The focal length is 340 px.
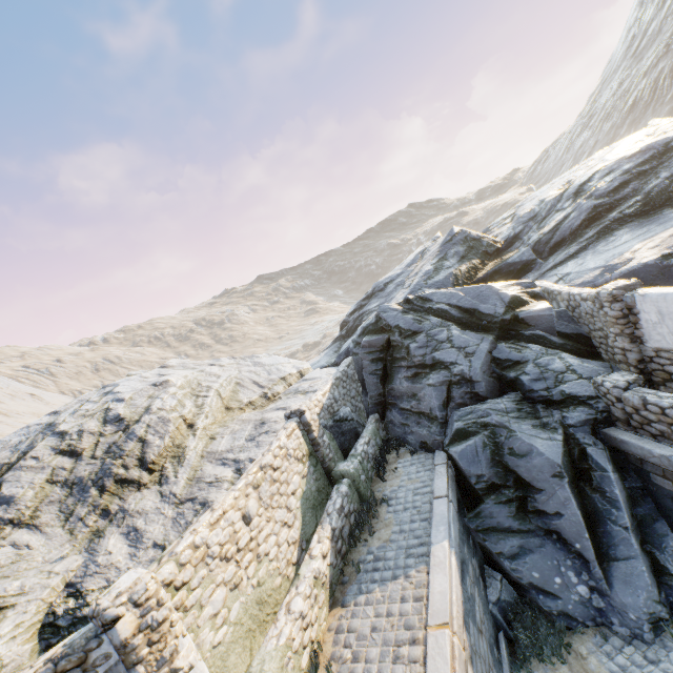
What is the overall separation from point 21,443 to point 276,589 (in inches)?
535

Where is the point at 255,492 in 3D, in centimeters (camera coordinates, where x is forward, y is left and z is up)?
(736, 178, -341)

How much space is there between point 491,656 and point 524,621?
205 centimetres

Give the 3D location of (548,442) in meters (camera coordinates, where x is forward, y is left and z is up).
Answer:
(8.38, -5.27, -2.63)

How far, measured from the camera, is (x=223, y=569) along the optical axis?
602 centimetres

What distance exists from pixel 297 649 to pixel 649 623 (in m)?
7.24

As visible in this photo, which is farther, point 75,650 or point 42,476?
point 42,476

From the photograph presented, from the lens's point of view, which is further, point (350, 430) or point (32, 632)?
point (350, 430)

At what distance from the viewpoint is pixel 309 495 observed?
9.02 m

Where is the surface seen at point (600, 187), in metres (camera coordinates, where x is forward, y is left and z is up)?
(15.64, -12.29, 6.92)

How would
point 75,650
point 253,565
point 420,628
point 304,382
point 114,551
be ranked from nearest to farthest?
1. point 75,650
2. point 420,628
3. point 253,565
4. point 114,551
5. point 304,382

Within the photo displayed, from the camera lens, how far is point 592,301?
29.2 feet

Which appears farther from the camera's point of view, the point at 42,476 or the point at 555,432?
the point at 42,476

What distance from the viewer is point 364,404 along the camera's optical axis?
1486 centimetres

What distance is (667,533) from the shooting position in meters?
7.49

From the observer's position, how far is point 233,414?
49.8ft

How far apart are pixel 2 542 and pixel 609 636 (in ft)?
49.8

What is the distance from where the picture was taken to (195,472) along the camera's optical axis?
35.8ft

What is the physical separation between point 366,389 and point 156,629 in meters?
11.0

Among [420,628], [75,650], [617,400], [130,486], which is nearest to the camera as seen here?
[75,650]

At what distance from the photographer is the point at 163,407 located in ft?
45.0

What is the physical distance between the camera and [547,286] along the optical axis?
12.1 m

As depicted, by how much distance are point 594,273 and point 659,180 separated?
6.49m
